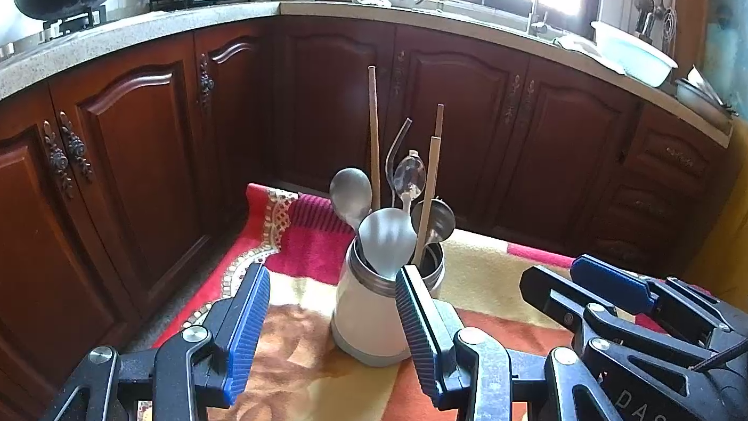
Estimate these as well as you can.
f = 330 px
How far do you reckon the jar @ (x=366, y=319) is from the metal spoon @ (x=351, y=194), in centimeters? approx. 11.1 centimeters
I'm about to grab the metal spoon @ (x=351, y=194). How wide is it, in centimeters? approx. 4.3 centimeters
